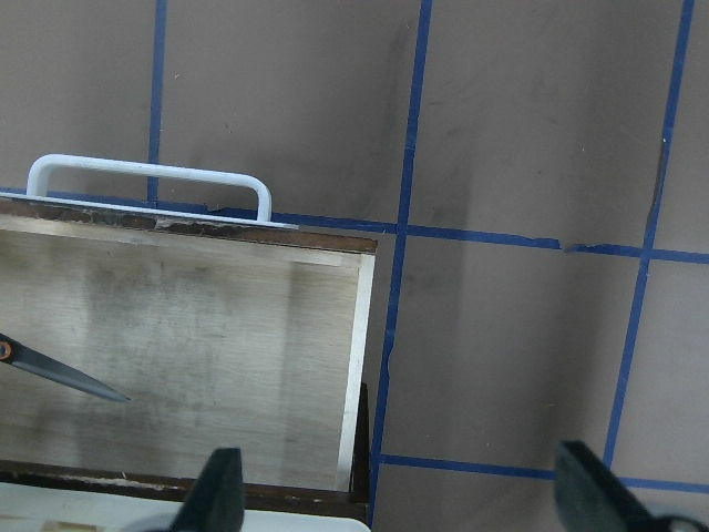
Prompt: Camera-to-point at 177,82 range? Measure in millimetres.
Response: 480 millimeters from the camera.

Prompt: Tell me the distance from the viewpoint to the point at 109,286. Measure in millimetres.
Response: Approximately 391 millimeters.

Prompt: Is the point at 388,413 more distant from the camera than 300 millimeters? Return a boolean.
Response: true

